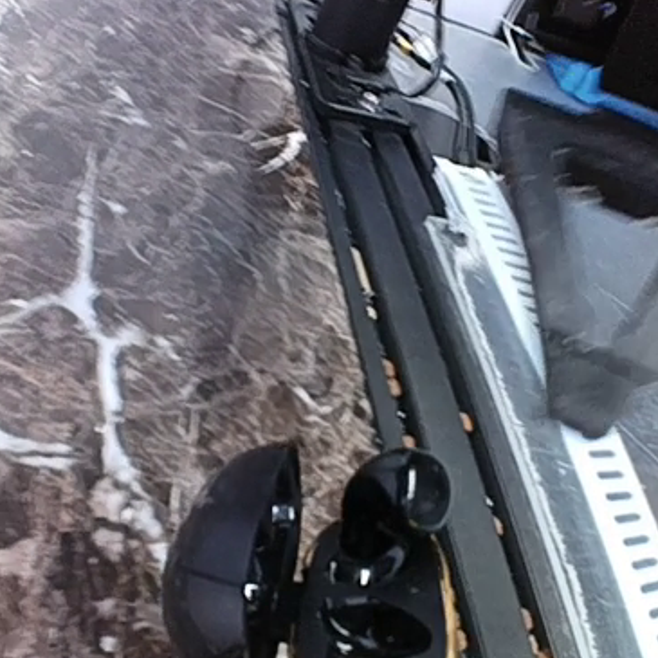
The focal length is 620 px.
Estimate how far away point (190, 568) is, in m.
0.079
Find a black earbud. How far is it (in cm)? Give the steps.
Location: (395, 503)
Edges: (343, 511), (445, 525)
Span in the image = sqrt((445 - 343)^2 + (525 - 511)^2) = 103 px
Actual span ≈ 1.7 cm
Depth = focal length * actual span / span in the image = 620 * 1.7 / 103 = 10.2 cm
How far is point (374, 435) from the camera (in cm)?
23.0
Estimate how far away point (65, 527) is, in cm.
16.5
